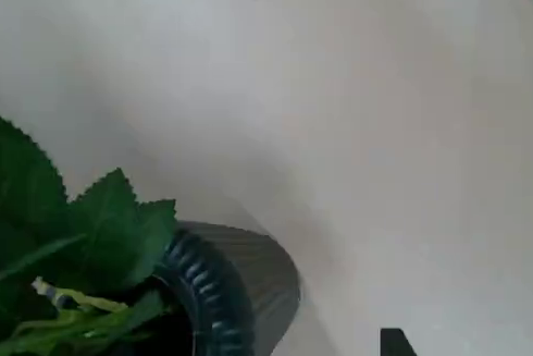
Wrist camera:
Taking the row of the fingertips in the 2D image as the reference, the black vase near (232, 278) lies above it.
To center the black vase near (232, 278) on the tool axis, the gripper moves 14 mm to the left and 10 mm up.
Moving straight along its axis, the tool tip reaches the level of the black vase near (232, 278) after 32 mm.
